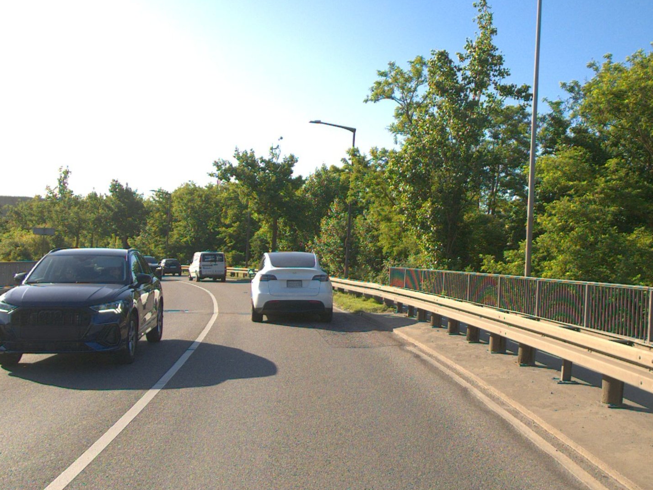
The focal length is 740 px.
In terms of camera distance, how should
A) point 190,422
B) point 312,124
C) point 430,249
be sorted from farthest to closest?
1. point 312,124
2. point 430,249
3. point 190,422

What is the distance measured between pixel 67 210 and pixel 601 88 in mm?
63054

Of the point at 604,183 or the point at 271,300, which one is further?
the point at 604,183

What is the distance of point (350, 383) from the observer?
8.74 metres

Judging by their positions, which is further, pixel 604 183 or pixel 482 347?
pixel 604 183

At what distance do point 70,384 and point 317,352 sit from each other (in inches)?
157

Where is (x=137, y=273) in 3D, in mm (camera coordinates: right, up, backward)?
(-3229, -462, -12735)

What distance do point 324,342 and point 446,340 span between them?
215cm

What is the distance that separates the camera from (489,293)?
20074mm

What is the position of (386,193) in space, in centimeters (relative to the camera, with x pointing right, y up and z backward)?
(259, 211, -3170)

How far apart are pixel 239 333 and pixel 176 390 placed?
6.42 metres

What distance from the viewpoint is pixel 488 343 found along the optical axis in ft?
39.5

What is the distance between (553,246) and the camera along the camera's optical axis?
17819 mm

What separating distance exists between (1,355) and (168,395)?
16.2 feet

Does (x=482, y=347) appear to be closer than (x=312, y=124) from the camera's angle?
Yes

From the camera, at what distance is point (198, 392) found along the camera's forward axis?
8.21m

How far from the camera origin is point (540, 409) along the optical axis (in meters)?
6.95

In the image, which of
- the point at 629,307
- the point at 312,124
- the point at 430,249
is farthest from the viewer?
the point at 312,124

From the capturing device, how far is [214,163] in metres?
45.5

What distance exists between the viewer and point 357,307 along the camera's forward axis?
67.2 feet

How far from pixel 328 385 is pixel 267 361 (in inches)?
84.9

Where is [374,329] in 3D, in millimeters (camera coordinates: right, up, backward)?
(990, -1658, -15112)

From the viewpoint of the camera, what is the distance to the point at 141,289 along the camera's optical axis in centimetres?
1132
